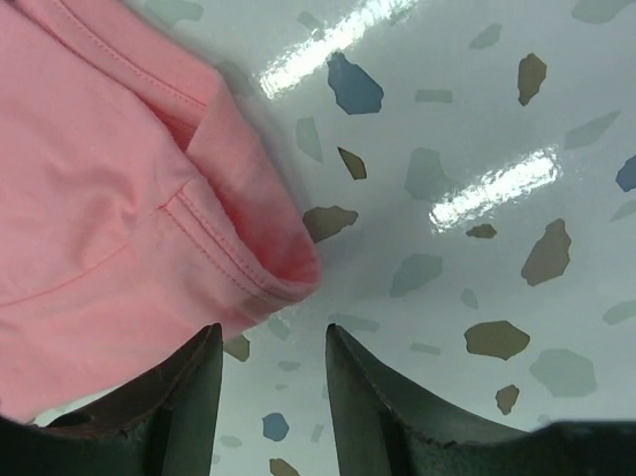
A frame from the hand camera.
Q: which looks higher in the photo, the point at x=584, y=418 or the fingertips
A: the fingertips
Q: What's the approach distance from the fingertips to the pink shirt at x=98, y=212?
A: 4.5 cm
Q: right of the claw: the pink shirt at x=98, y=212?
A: no
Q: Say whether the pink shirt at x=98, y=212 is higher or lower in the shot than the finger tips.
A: higher
